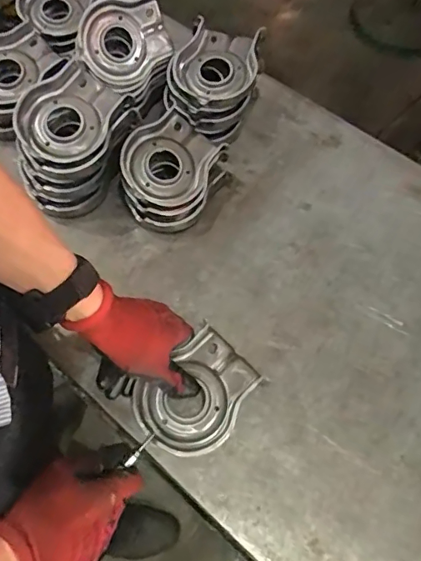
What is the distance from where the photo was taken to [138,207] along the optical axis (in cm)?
54.9

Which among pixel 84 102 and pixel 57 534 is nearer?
pixel 57 534

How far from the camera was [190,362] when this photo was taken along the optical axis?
1.608ft

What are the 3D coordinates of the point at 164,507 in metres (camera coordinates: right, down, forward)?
(-0.110, 0.533, 1.125)

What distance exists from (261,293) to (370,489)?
0.222 meters

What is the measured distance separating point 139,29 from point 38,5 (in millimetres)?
169

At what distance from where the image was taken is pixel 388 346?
1.754ft

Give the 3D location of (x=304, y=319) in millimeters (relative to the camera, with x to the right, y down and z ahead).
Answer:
(106, 44, 543)

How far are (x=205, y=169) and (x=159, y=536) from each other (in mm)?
896

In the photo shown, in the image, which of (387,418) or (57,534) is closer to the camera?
(57,534)

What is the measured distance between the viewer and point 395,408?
0.503 metres

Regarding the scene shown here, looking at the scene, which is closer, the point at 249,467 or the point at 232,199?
the point at 249,467

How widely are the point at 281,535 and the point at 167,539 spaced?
750 mm

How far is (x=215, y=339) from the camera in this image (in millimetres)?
511

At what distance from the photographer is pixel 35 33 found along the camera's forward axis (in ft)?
1.996

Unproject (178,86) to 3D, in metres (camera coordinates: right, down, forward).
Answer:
(-0.040, -0.246, 0.575)

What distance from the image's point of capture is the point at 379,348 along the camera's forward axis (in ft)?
1.750

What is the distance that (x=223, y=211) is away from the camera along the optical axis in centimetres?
58.8

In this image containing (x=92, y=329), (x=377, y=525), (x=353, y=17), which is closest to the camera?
(x=92, y=329)

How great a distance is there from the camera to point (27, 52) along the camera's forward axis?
600mm

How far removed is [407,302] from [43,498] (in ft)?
1.407

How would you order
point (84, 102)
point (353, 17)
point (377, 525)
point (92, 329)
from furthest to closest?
1. point (353, 17)
2. point (84, 102)
3. point (377, 525)
4. point (92, 329)

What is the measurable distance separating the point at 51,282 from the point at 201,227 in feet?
0.861
